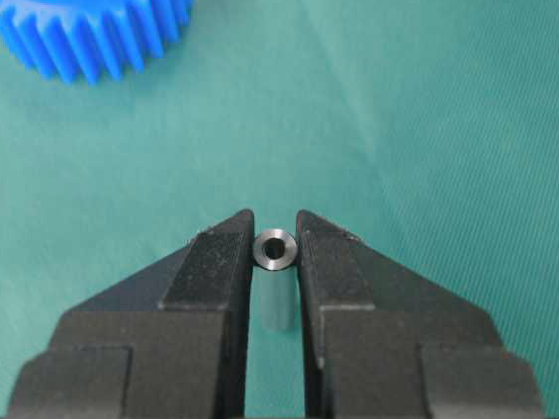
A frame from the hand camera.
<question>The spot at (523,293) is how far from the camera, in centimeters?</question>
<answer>20.7 centimeters.</answer>
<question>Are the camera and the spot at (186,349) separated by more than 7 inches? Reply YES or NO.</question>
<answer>NO.</answer>
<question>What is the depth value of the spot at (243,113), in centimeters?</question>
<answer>24.0 centimeters.</answer>
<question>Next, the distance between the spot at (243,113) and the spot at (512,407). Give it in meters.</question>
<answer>0.177 meters.</answer>
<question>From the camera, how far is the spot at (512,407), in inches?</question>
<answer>3.1 inches.</answer>
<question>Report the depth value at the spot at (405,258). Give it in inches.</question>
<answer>8.4 inches.</answer>
